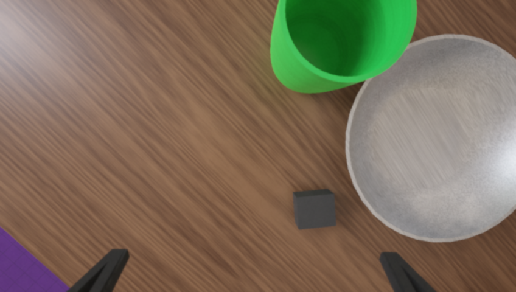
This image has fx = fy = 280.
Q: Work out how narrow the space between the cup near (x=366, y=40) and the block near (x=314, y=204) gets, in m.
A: ~0.088 m
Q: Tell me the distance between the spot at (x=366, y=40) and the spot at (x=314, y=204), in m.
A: ~0.138 m
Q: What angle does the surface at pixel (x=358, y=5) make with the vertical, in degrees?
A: ~3 degrees
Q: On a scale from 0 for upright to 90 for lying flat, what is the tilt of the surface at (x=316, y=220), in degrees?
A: ~90 degrees
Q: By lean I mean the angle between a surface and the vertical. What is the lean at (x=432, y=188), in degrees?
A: ~62 degrees
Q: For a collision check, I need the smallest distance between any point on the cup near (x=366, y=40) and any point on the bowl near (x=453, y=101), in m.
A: ~0.011 m
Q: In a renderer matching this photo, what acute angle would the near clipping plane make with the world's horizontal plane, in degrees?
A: ~5 degrees
